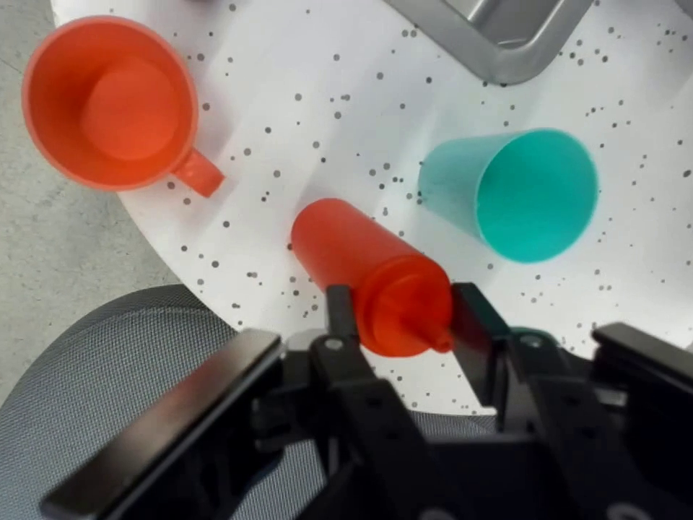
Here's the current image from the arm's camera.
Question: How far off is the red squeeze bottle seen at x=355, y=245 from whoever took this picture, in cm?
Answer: 18.2 centimetres

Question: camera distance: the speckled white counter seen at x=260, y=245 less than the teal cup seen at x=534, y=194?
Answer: no

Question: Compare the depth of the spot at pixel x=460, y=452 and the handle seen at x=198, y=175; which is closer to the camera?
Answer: the spot at pixel x=460, y=452

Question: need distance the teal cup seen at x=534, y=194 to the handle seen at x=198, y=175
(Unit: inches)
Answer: 5.0 inches

